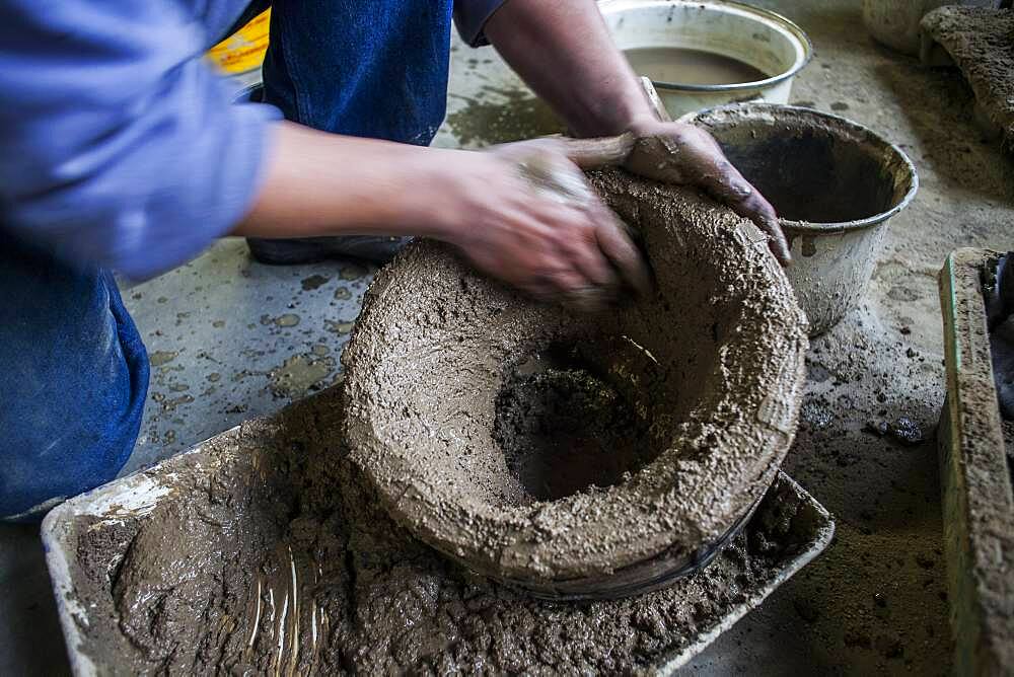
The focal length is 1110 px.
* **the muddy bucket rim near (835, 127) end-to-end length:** 23.2 cm
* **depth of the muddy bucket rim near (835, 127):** 109.0 cm
